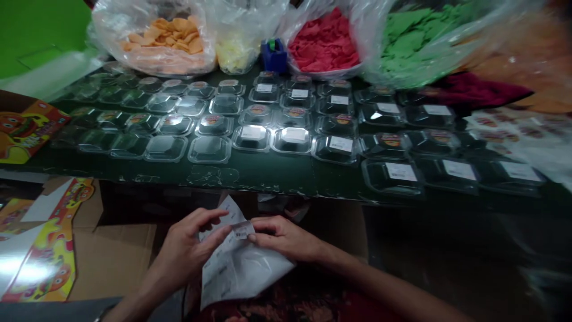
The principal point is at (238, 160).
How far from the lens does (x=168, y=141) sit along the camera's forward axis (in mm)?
322

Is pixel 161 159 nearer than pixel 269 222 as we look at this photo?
No

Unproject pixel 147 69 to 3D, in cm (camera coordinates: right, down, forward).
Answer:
(-28.3, -37.3, 43.3)

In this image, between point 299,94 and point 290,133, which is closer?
point 290,133

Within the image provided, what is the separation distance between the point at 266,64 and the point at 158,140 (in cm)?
45.1

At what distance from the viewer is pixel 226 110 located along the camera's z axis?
35.7 centimetres

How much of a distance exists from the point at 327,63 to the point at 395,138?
0.362 m

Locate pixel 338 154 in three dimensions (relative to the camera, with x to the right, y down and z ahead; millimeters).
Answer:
(201, -17, 279)

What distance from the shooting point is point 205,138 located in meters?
0.318

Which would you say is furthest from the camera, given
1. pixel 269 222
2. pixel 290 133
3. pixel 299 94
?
pixel 299 94

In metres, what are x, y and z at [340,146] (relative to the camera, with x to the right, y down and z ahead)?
(0.192, -0.036, 0.261)

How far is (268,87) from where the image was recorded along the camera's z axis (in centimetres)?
36.7

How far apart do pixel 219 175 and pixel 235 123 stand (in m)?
0.175

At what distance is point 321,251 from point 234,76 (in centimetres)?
63.8

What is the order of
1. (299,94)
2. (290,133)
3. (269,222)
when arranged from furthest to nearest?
1. (299,94)
2. (290,133)
3. (269,222)

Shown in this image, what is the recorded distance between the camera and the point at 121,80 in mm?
430

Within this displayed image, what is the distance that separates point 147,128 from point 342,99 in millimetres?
475

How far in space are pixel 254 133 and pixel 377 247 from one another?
1199 mm

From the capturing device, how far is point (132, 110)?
38.9 centimetres

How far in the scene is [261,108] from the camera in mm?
326

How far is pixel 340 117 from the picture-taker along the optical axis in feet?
0.980

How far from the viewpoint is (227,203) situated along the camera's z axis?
0.354 m
